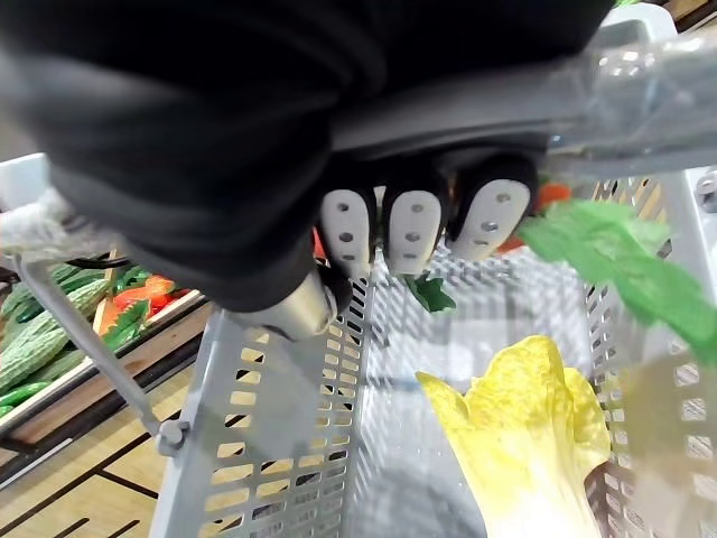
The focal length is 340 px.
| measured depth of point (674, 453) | 14.8 cm |
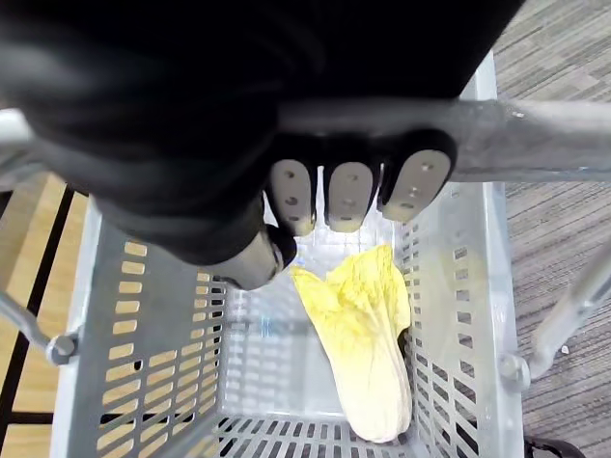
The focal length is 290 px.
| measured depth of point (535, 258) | 17.8 cm |
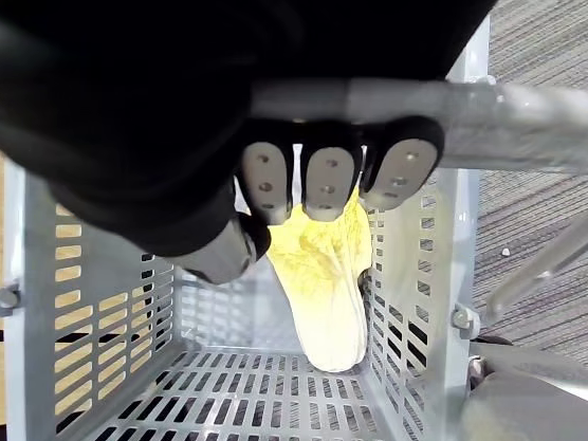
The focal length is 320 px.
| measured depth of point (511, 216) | 55.6 cm |
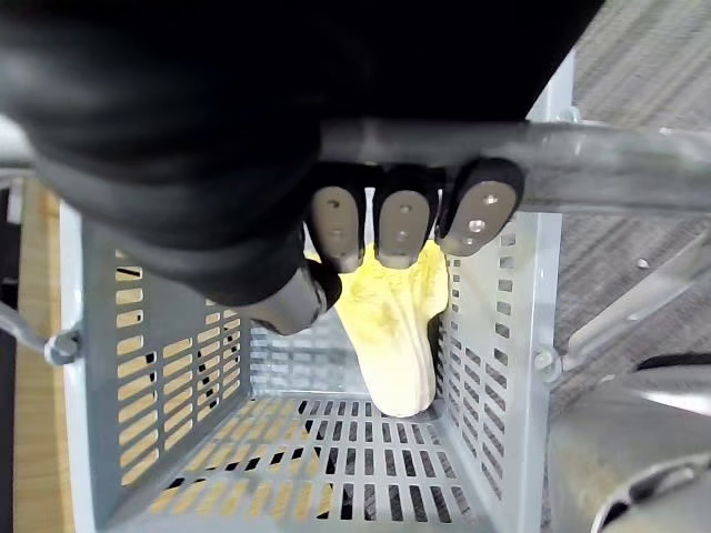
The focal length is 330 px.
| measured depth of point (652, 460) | 14.9 cm |
